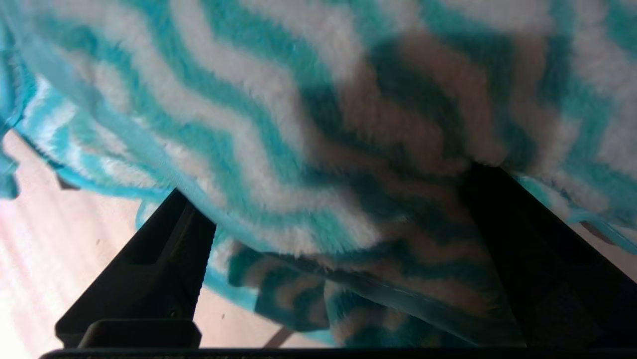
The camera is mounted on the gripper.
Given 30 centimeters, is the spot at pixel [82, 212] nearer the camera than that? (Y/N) Y
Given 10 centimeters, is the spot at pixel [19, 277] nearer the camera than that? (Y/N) N
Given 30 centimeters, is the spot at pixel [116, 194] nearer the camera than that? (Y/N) Y
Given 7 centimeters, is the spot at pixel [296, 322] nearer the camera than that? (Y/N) N
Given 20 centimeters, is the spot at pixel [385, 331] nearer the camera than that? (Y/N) Y
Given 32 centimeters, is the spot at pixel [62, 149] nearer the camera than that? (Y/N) Y
